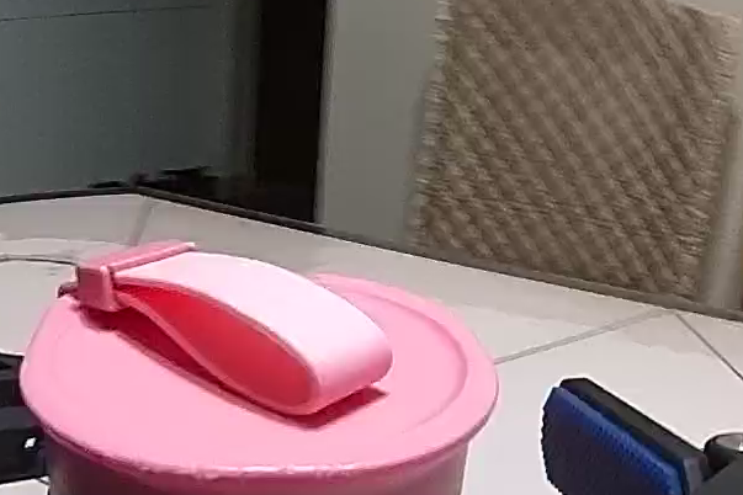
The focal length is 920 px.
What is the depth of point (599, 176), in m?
1.16
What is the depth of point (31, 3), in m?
2.48
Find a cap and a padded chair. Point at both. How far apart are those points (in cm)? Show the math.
Cap: pixel (261, 451), depth ~ 13.6 cm
Padded chair: pixel (579, 129), depth ~ 116.9 cm
Offset in the image plane ~ 44.1 cm
Depth offset = 116.9 - 13.6 = 103.3 cm
Straight-line distance = sqrt(offset in the image plane**2 + depth offset**2) = sqrt(44.1**2 + 103.3**2) = 112.3 cm
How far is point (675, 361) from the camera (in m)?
0.49
